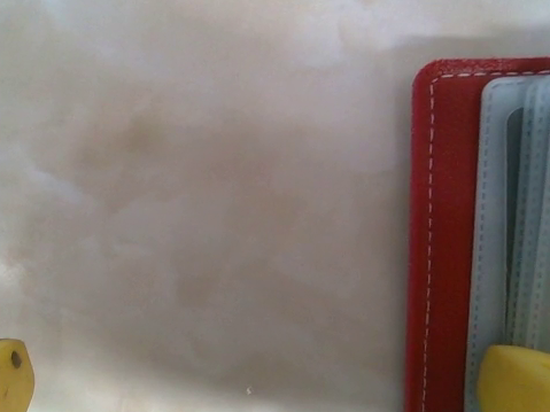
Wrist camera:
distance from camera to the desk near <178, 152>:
10.0 centimeters
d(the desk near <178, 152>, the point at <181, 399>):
5.8 centimeters
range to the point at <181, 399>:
10.6 centimeters
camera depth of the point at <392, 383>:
10.4 centimeters
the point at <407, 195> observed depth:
9.9 centimeters
